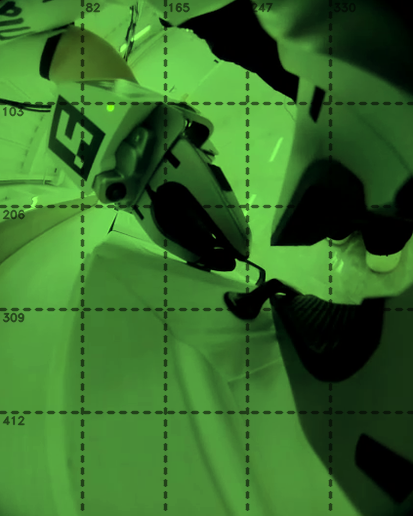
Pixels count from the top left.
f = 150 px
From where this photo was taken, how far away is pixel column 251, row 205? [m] 0.907 m, roughly.
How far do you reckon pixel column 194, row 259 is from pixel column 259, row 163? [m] 1.153 m or so.
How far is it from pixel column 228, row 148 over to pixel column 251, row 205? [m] Roughly 0.927 m in a straight line.
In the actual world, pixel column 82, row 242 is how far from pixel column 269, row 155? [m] They're about 1.193 m apart.
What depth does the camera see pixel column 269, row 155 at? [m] It's about 0.899 m away.
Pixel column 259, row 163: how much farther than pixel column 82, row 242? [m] Something like 0.776 m.
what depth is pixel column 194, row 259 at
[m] It's 0.134 m away.
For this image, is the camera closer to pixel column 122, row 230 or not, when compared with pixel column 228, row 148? yes
